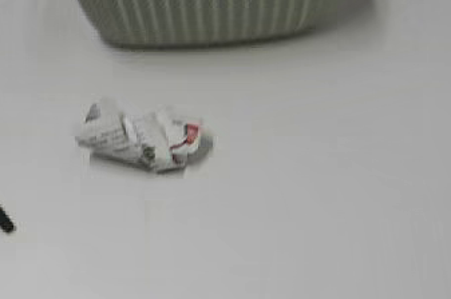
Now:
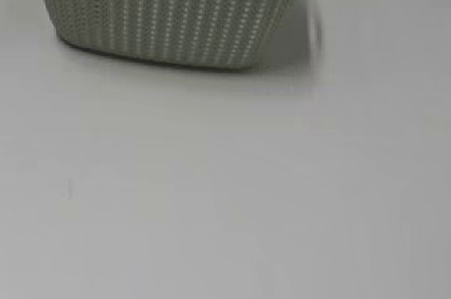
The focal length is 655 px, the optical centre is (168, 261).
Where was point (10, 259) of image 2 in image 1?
[98, 291]
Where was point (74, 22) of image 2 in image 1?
[116, 22]
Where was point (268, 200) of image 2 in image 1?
[354, 177]
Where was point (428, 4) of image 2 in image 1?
out of view
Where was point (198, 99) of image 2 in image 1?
[259, 77]
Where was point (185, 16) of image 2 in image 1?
out of view
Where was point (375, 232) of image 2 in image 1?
out of view
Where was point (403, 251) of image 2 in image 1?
out of view
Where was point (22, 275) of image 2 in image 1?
out of view
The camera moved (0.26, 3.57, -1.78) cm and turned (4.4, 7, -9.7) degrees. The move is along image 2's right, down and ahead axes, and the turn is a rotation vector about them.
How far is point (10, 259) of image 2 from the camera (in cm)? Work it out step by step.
Same point in image 1: (98, 291)
Lens distortion: small
With the camera's turn undone = (98, 291) rotated by (-4.4, -7, 9.7) degrees = (7, 323)
Parallax in y = 323 − 259 = 64 px
Pixels from centre = 323 − 261 = 62 px
Depth = (focal length × move down − pixels from centre × move ahead) ÷ parallax = (655 × 3.57 − 62 × (-1.78)) ÷ 64 = (2338.35 − (-110.36)) ÷ 64 = 2448.71 ÷ 64 = 38.3 cm
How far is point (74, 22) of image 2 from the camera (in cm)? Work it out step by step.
Same point in image 1: (116, 22)
Lens distortion: small
With the camera's turn undone = (116, 22) rotated by (-4.4, -7, 9.7) degrees = (74, 63)
Parallax in y = 63 − 22 = 41 px
Pixels from centre = 63 − 261 = -198 px
Depth = (focal length × move down − pixels from centre × move ahead) ÷ parallax = (655 × 3.57 − (-198) × (-1.78)) ÷ 41 = (2338.35 − 352.44) ÷ 41 = 1985.91 ÷ 41 = 48.4 cm
